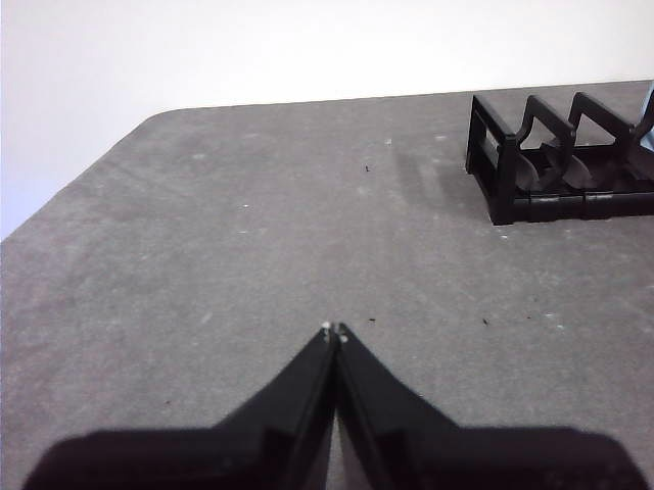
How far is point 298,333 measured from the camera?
305 mm

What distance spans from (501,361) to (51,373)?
274 millimetres

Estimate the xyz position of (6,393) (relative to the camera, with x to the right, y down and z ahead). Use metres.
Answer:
(-0.196, 0.088, 0.277)

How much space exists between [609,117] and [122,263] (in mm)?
433

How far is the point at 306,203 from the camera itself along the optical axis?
459mm

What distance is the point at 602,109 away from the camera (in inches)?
16.14

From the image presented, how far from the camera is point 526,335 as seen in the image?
0.951 feet

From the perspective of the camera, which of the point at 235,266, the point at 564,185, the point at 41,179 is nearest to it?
the point at 235,266

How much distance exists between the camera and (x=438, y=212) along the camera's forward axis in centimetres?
42.6

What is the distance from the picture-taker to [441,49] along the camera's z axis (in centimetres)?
72.2

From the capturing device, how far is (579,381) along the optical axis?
0.848 ft

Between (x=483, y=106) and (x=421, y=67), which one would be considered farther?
(x=421, y=67)

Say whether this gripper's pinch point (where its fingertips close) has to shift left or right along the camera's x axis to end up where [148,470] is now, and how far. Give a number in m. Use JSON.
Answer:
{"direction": "left", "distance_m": 0.021}

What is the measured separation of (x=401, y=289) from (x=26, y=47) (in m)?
0.739

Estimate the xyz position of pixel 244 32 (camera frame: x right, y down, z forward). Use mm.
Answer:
(-138, -328, 714)

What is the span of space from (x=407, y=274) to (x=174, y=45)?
0.586 meters

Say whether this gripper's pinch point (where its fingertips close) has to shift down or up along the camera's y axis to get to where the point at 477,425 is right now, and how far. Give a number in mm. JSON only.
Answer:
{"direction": "down", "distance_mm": 65}

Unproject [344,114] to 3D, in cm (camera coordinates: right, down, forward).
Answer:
(1.5, -19.5, 69.1)

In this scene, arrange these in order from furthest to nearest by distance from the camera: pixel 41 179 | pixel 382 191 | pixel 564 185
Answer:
pixel 41 179 → pixel 382 191 → pixel 564 185

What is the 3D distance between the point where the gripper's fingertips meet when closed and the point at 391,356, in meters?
0.159

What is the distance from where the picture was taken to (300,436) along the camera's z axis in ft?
0.258

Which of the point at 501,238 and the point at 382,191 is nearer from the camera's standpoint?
the point at 501,238

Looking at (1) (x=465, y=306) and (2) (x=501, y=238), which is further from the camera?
(2) (x=501, y=238)

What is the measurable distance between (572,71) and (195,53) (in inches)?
23.35

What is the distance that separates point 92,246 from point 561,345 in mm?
382

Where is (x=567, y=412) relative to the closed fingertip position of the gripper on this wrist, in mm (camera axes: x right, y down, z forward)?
(121, 60, 109)

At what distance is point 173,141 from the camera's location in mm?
642
